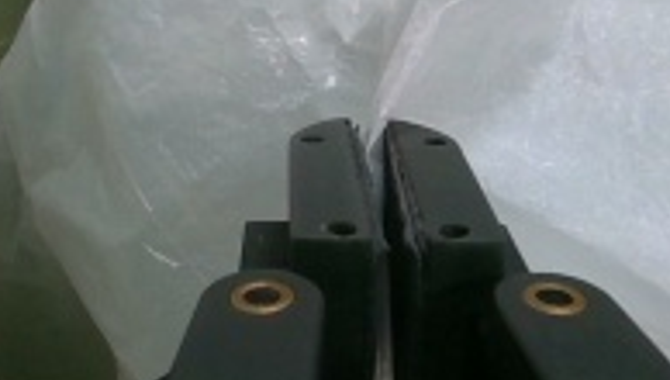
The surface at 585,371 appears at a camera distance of 2.5 inches.
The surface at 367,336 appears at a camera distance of 3.3 inches.
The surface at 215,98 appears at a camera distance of 4.9 inches.
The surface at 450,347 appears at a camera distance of 3.3 inches.
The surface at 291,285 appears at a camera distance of 3.0 inches.
